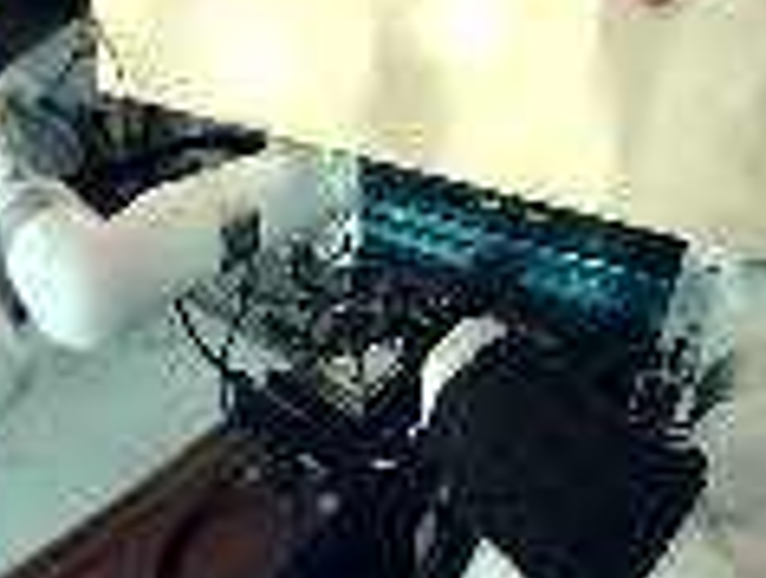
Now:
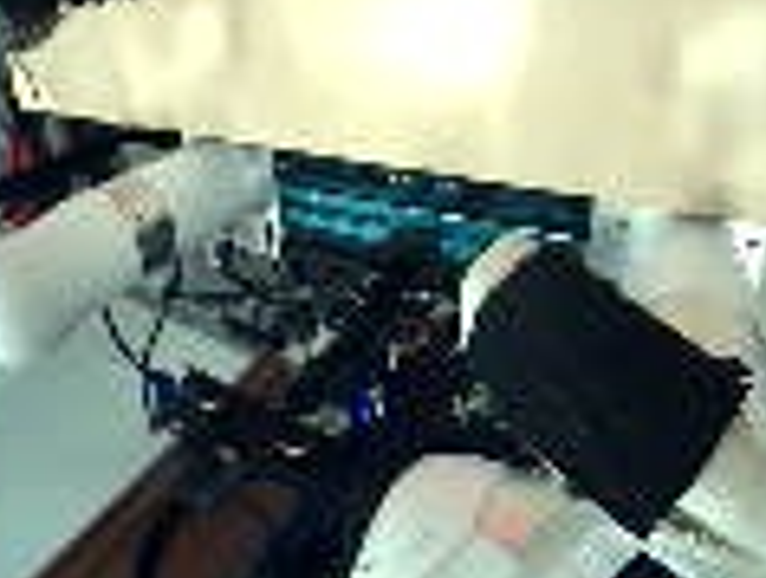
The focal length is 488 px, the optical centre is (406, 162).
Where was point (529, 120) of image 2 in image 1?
[635, 157]
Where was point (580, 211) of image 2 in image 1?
[673, 253]
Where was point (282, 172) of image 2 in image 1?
[369, 183]
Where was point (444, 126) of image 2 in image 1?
[547, 155]
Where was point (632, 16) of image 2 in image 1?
[746, 64]
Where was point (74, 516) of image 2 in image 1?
[93, 496]
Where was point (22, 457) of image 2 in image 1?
[49, 431]
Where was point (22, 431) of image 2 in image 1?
[53, 406]
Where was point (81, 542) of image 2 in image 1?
[96, 522]
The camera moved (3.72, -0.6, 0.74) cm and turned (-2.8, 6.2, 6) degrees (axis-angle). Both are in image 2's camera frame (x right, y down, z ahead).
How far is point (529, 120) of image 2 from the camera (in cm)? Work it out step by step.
Match in image 1: (635, 157)
Lens distortion: too large to triangulate
Estimated depth ≈ 32.5 cm
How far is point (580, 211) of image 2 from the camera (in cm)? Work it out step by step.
Match in image 1: (673, 253)
Lens distortion: too large to triangulate
Estimated depth ≈ 38.2 cm
